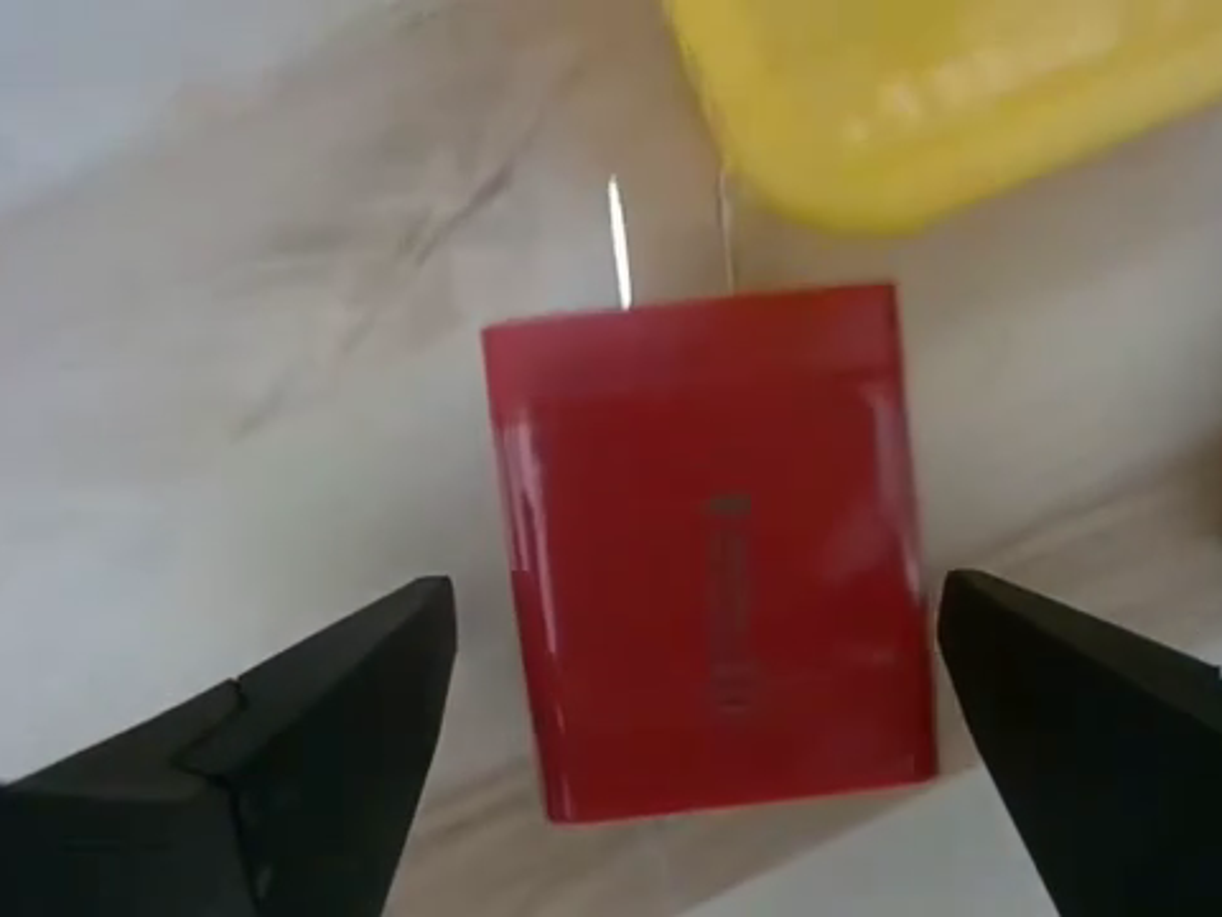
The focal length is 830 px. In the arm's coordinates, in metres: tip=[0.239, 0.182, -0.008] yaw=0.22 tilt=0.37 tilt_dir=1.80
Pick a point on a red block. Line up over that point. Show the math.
Red block: pixel (706, 548)
Going straight down, the gripper lands at: (710, 609)
Offset right in the picture ≈ -0.002 m
Offset up in the picture ≈ 0.010 m
Picture right, in the arm's axes = (cos(yaw), sin(yaw)) = (cos(0.22), sin(0.22)) = (0.976, 0.218)
Picture up, in the arm's axes = (-sin(yaw), cos(yaw)) = (-0.218, 0.976)
Move = offset right · picture right + offset up · picture up = -0.002 · (0.976, 0.218) + 0.010 · (-0.218, 0.976) = (-0.004, 0.009) m
New position = tip + move = (0.239, 0.182) + (-0.004, 0.009) = (0.235, 0.191) m
Distance to move = √((-0.004)² + 0.009²) = 0.010 m
Lined up before moving (within 0.02 m)? 0.010 < 0.02, so yes
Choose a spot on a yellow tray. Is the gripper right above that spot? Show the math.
Yellow tray: pixel (1009, 92)
Going straight down, the gripper lands at: (710, 609)
Offset right in the picture ≈ 0.018 m
Offset up in the picture ≈ 0.045 m
Picture right, in the arm's axes = (cos(yaw), sin(yaw)) = (cos(0.22), sin(0.22)) = (0.976, 0.218)
Picture up, in the arm's axes = (-sin(yaw), cos(yaw)) = (-0.218, 0.976)
Move = offset right · picture right + offset up · picture up = 0.018 · (0.976, 0.218) + 0.045 · (-0.218, 0.976) = (0.008, 0.048) m
New position = tip + move = (0.239, 0.182) + (0.008, 0.048) = (0.247, 0.230) m
Distance to move = √(0.008² + 0.048²) = 0.049 m
Lined up (within 0.02 m)? 0.049 ≥ 0.02, so no
